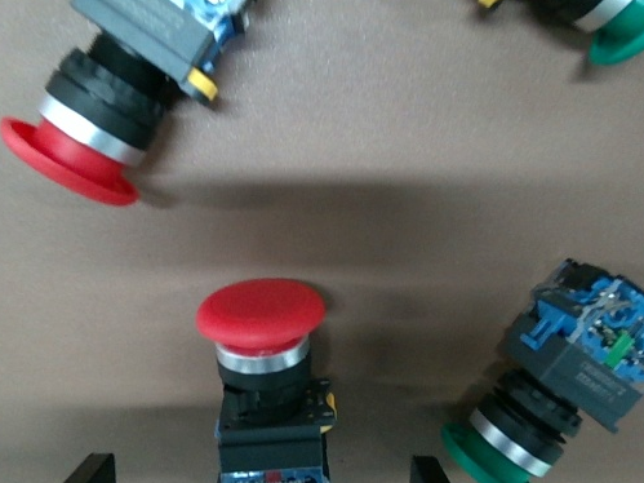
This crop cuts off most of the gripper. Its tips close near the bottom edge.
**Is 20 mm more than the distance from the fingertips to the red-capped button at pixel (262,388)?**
Nope

